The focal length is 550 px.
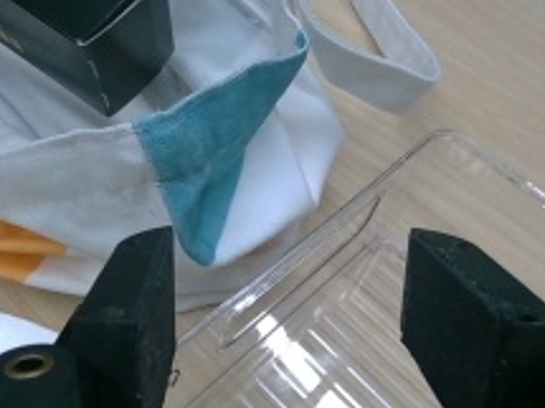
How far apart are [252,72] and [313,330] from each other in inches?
4.68

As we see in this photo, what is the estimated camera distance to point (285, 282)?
257 millimetres

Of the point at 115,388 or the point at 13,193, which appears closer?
the point at 115,388

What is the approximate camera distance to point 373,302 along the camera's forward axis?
0.260 metres

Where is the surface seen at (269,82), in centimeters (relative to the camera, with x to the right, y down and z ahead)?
(-0.1, -4.3, 20.0)

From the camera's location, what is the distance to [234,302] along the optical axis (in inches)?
6.50

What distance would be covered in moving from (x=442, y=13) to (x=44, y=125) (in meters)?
0.291

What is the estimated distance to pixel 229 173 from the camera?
20.3 centimetres

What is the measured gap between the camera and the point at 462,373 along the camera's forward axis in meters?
0.080

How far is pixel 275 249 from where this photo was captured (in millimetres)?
246

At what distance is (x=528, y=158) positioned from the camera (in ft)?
1.104

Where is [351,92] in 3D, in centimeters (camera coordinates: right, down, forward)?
(3.6, -5.1, 26.0)

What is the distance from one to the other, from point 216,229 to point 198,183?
0.023 meters

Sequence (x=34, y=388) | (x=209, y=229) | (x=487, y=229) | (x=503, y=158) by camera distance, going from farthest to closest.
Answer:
(x=503, y=158), (x=487, y=229), (x=209, y=229), (x=34, y=388)

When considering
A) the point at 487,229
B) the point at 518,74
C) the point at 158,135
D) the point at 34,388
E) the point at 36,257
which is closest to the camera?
the point at 34,388

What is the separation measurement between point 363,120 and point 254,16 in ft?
0.327

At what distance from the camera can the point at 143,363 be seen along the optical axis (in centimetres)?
7.2

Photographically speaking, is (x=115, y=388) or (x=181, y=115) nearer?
(x=115, y=388)

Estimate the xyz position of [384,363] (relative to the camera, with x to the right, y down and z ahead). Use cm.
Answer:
(4.9, 7.0, 24.2)

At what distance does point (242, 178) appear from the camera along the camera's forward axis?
213mm

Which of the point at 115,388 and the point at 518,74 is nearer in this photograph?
the point at 115,388

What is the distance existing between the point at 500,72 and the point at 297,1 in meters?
0.216

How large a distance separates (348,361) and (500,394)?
0.567ft
